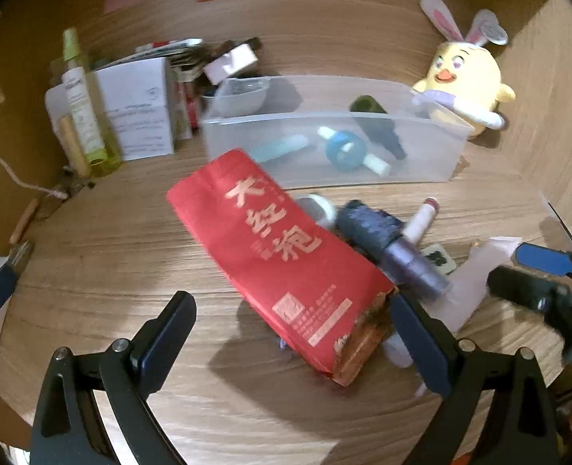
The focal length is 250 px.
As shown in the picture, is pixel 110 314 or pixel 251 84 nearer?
pixel 110 314

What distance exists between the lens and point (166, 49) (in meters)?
0.23

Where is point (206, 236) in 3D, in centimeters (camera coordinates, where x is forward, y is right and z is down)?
(12.1, -4.1, 0.2)

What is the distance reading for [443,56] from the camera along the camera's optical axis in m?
0.27

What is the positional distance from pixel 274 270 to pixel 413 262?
0.264 ft

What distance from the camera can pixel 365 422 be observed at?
0.312 ft

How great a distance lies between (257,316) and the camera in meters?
0.14

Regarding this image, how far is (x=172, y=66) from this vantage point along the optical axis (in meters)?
0.24

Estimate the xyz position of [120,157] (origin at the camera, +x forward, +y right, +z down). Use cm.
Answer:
(28.9, -24.3, -10.8)

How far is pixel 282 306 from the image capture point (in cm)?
10.7

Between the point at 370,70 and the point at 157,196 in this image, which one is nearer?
the point at 157,196

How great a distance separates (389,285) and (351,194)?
0.13 metres

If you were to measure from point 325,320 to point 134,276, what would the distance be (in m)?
0.15

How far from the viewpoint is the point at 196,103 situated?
0.30m

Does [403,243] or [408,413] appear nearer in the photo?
[408,413]

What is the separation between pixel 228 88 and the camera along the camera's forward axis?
26.5 cm

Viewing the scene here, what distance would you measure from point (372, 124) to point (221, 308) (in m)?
0.18

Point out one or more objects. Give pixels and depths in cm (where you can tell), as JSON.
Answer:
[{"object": "yellow-green bottle", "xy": [86, 114]}, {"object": "clear plastic bin", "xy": [434, 162]}, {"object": "yellow plush chick", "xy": [466, 82], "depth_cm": 24.7}, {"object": "red packet", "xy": [282, 254], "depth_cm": 12.1}]
